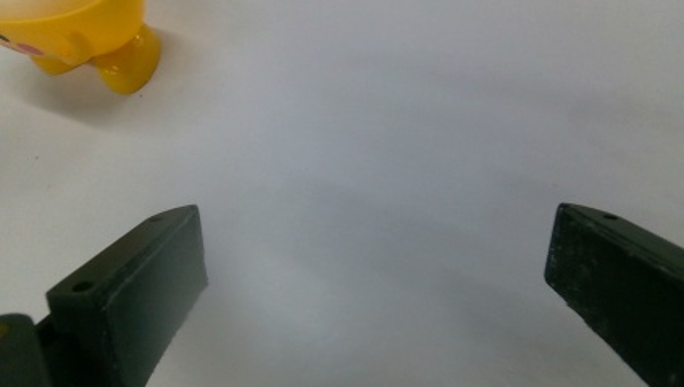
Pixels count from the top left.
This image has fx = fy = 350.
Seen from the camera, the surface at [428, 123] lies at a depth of 16.7 centimetres.
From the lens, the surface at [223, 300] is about 14.8 centimetres away.
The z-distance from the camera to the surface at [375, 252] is 14.7 centimetres.
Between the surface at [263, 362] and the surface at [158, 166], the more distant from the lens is the surface at [158, 166].
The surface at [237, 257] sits 15.5 centimetres from the camera.
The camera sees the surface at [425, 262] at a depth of 14.2 centimetres.
